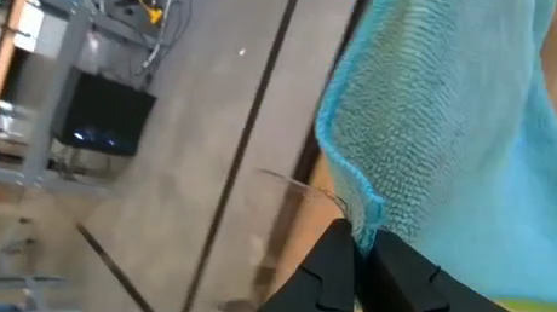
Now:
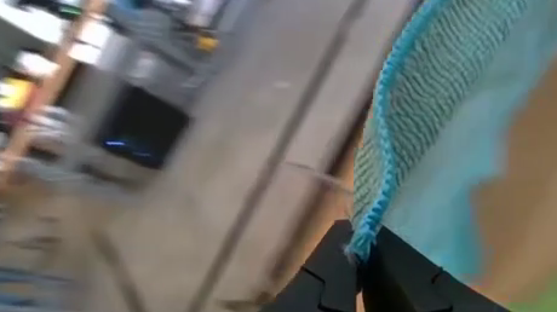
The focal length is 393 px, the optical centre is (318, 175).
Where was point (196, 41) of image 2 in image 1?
[141, 14]
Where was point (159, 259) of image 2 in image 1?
[147, 245]
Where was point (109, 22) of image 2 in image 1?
[40, 5]
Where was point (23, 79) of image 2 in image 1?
out of view
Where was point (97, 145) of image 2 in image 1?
[60, 140]
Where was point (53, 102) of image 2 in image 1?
[2, 99]
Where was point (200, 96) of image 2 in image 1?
[159, 73]
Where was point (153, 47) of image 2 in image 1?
[96, 27]
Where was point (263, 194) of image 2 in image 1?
[241, 167]
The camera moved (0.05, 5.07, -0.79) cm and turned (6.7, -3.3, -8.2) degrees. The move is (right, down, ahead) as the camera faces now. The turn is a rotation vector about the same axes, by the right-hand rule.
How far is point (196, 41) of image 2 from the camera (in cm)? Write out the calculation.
In image 1: (141, 14)
Lens distortion: small
With the camera's turn undone = (141, 14) rotated by (-6.7, 3.3, 8.2) degrees = (194, 48)
Parallax in y = 48 − 41 = 7 px, too small to triangulate
Depth ≈ 306.5 cm
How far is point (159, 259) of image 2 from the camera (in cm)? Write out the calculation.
In image 1: (147, 245)
Lens distortion: small
With the camera's turn undone = (147, 245) rotated by (-6.7, 3.3, 8.2) degrees = (158, 267)
Parallax in y = 267 − 259 = 8 px, too small to triangulate
Depth ≈ 232.4 cm
